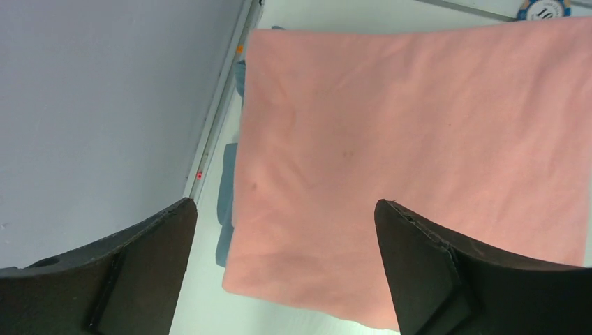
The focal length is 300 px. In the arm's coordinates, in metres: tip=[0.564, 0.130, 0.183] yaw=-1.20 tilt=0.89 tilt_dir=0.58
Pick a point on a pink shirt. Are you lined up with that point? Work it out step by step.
Pink shirt: at (412, 139)
Going straight down, the gripper lands at: (323, 189)
Gap right in the image ≈ 0.070 m
Gap up in the image ≈ 0.040 m
Image right, in the arm's axes = (cos(yaw), sin(yaw)) = (cos(-1.20), sin(-1.20)) = (0.362, -0.932)
Image up, in the arm's axes = (-sin(yaw), cos(yaw)) = (0.932, 0.362)
Move = gap right · image right + gap up · image up = 0.070 · (0.362, -0.932) + 0.040 · (0.932, 0.362) = (0.063, -0.051) m
Goal = tip + move = (0.564, 0.130) + (0.063, -0.051) = (0.627, 0.079) m
Distance to move = √(0.063² + (-0.051)²) = 0.081 m
Lined up (within 0.02 m)? 0.081 ≥ 0.02, so no
